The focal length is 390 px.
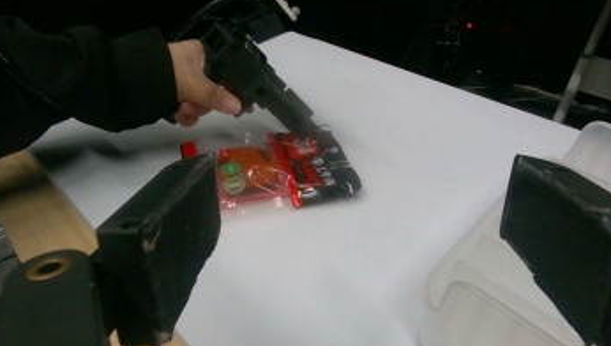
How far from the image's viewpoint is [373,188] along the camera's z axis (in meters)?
0.37

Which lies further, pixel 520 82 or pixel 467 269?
pixel 520 82

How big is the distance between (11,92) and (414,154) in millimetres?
371

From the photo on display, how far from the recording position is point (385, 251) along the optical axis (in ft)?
1.01

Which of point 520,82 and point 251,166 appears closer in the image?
point 251,166

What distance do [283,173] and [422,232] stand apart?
0.14 metres

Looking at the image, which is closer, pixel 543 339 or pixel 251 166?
pixel 543 339

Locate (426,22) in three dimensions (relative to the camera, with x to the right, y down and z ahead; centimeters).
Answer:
(53.7, -67.0, 165.0)

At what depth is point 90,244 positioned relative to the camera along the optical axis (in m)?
0.33

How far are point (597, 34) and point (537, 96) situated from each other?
0.66 m

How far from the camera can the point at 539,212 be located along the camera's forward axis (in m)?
0.08

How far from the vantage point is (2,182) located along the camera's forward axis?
1.313 ft

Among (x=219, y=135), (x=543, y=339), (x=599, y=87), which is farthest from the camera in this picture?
(x=599, y=87)

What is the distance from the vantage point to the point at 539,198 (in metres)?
0.08

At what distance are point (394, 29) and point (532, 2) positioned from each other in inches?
27.96

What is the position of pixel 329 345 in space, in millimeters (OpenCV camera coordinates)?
(15, 108, 245)

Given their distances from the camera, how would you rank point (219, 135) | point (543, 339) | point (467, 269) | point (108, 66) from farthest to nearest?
point (219, 135), point (108, 66), point (467, 269), point (543, 339)

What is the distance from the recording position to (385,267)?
29.5 cm

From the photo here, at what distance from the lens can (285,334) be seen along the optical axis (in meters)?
0.25

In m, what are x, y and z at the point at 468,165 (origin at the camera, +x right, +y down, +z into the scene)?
(0.177, -0.009, 0.407)

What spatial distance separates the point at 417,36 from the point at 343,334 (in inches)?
66.78

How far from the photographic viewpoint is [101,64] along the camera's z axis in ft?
1.05

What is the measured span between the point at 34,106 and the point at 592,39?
1720 mm
